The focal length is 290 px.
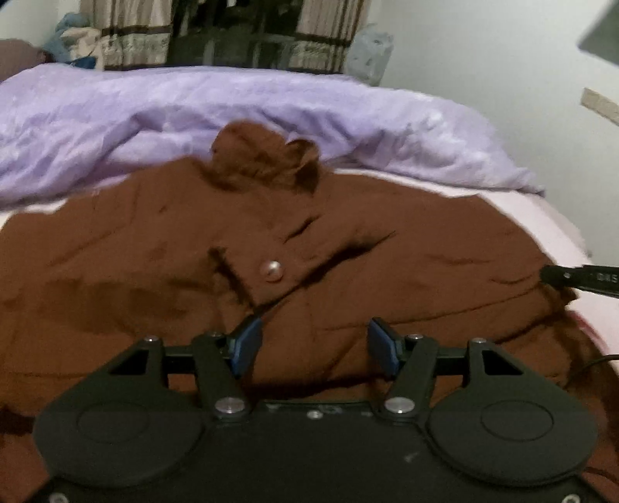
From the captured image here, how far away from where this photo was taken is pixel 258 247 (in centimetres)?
16.2

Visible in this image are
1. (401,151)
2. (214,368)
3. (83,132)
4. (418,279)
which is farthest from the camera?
(401,151)

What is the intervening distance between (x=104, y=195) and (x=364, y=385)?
27.7 centimetres

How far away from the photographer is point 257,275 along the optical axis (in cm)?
15.2

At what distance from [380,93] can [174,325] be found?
695mm

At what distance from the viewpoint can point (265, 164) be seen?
28.7 cm

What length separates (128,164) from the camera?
0.994 feet

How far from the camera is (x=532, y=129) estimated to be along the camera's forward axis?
41.44 inches

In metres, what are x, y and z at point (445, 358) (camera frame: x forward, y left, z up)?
(0.089, -0.045, -0.038)

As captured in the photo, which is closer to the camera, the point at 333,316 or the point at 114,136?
the point at 333,316

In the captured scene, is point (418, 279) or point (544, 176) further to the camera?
point (544, 176)

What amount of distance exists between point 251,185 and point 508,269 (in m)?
0.274

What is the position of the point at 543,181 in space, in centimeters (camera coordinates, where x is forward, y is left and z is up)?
(105.6, -110.2, 33.1)

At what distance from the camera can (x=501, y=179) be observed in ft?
1.738

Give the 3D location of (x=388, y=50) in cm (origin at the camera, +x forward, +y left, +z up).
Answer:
(191.5, -58.1, 164.8)

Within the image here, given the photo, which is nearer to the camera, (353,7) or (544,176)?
(544,176)

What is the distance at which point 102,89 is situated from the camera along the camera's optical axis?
0.419 m

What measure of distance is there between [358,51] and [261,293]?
8.263ft

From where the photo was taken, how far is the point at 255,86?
0.509 m

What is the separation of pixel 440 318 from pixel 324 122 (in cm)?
34.9

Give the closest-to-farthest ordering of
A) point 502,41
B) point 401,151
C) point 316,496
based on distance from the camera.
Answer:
point 316,496, point 401,151, point 502,41

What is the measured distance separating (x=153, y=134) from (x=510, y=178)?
71.1 centimetres

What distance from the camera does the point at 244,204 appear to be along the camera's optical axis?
261mm
